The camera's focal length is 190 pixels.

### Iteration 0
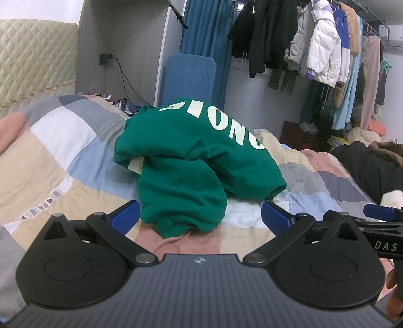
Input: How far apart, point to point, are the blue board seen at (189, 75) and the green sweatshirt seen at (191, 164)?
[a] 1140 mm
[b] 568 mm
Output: [a]
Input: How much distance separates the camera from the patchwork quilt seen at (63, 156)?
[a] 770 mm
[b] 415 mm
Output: [b]
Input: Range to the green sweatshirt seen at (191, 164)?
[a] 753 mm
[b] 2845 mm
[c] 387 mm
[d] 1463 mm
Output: [c]

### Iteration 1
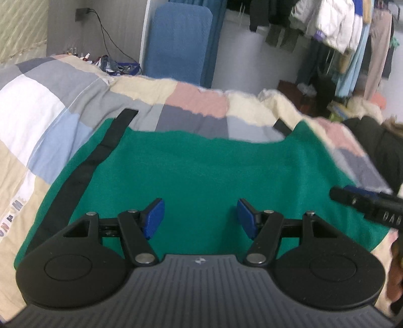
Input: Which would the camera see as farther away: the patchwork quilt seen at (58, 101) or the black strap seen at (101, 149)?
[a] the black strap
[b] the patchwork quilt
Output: [b]
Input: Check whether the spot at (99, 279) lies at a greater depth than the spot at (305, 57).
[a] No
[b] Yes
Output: [a]
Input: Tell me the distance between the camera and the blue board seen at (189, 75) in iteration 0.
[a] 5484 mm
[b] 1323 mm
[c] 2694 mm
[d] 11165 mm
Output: [b]
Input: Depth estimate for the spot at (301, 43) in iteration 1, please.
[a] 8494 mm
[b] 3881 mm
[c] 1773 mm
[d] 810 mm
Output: [c]
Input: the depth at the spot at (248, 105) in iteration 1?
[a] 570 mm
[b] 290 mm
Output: [a]
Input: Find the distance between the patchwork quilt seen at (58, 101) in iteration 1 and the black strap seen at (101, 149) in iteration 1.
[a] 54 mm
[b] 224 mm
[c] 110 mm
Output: [b]
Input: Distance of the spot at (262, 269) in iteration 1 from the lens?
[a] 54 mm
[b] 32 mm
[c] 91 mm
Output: [a]
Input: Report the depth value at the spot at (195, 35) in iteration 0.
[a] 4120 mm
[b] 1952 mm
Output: [b]
